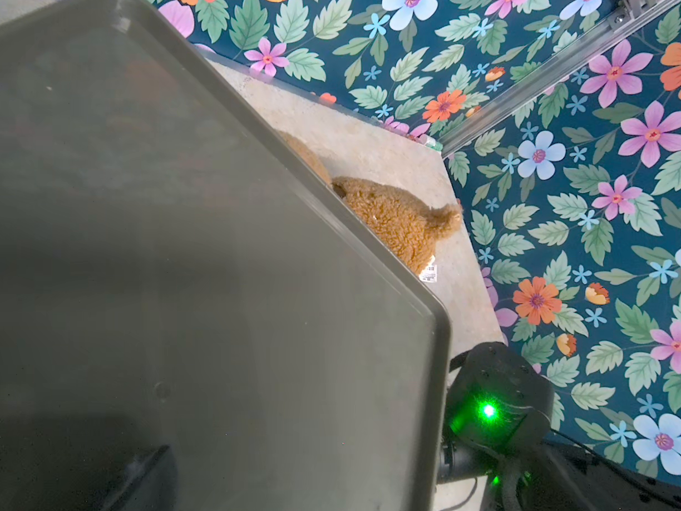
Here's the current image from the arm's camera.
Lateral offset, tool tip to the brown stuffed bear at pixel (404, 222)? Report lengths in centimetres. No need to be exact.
right by 5 centimetres
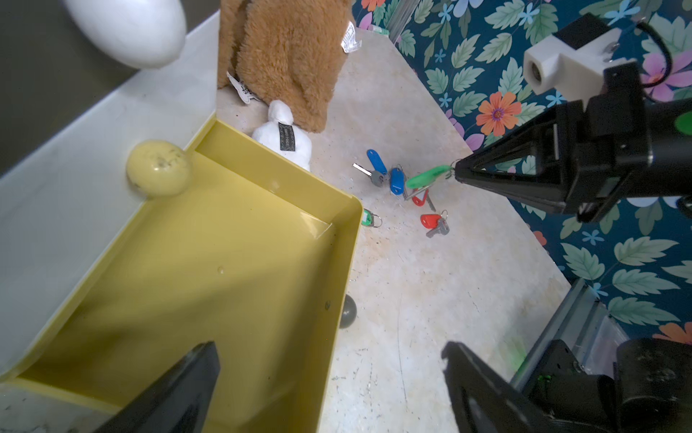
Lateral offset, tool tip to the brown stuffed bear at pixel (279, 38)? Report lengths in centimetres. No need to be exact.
left by 6 centimetres
